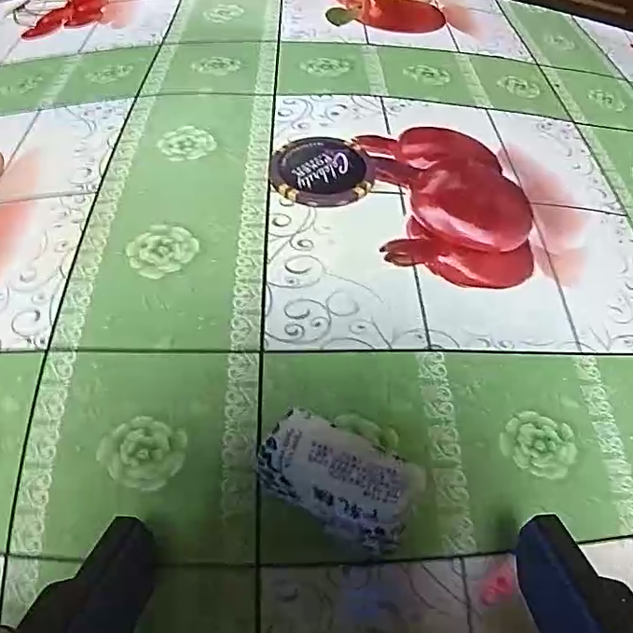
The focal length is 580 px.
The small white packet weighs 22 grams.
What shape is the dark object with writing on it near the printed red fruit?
It is round and flat, like a disc.
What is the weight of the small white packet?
The small white packet weighs 22 grams.
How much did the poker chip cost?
I can't tell the chip's price from the photo.
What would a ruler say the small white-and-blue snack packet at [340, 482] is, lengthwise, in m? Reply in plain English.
At its longest, the small white-and-blue snack packet at [340, 482] measures roughly 0.033 metres.
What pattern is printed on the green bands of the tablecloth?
Pale flowers and scroll-like borders.
